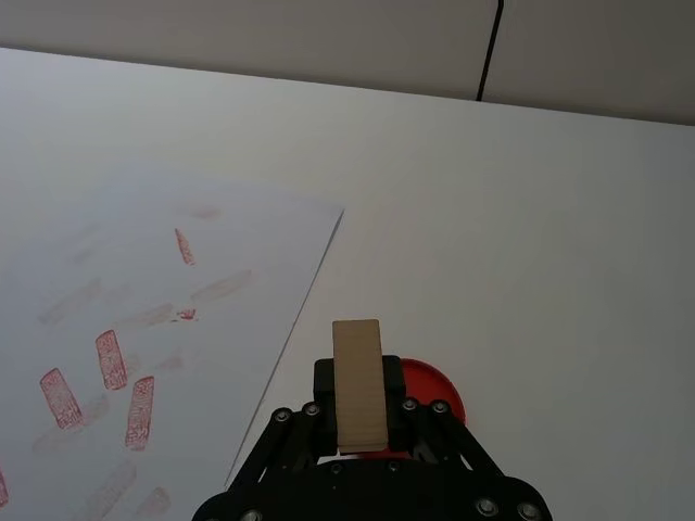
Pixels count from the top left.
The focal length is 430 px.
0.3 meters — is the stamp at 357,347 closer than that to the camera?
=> yes
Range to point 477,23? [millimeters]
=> Its depth is about 344 millimeters.
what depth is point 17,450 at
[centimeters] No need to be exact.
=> Around 23 centimeters.
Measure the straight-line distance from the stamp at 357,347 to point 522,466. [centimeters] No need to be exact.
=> They're about 13 centimeters apart.
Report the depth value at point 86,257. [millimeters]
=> Roughly 306 millimeters.
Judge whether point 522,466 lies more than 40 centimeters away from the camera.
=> no
